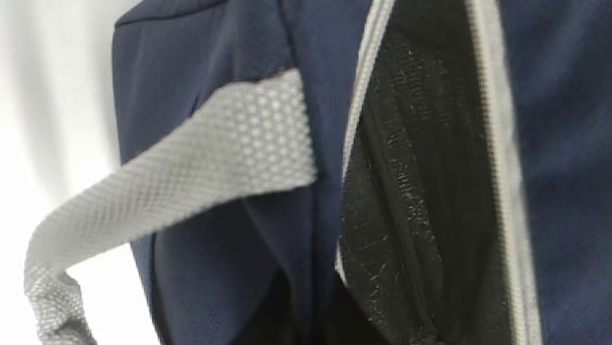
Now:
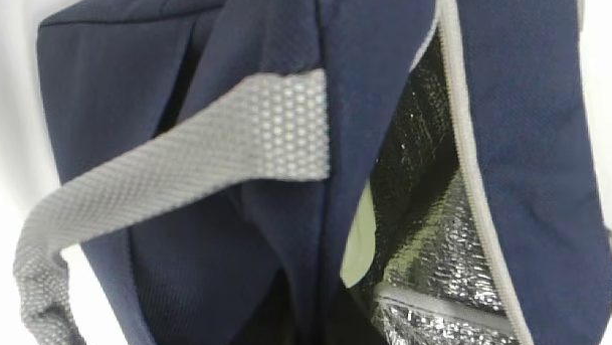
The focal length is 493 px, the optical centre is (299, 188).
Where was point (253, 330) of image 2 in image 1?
on the gripper
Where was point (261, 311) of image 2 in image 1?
on the gripper
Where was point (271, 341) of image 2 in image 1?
on the gripper
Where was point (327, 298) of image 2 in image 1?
on the gripper
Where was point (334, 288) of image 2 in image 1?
on the gripper
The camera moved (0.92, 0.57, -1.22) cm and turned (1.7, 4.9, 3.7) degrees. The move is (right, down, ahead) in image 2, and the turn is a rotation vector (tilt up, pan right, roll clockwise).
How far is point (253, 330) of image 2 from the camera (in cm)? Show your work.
Same point in image 1: it moves with the camera, so can't triangulate
Depth ≈ 8.7 cm
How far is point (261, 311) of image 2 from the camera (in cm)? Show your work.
Same point in image 1: it moves with the camera, so can't triangulate
Depth ≈ 9.5 cm
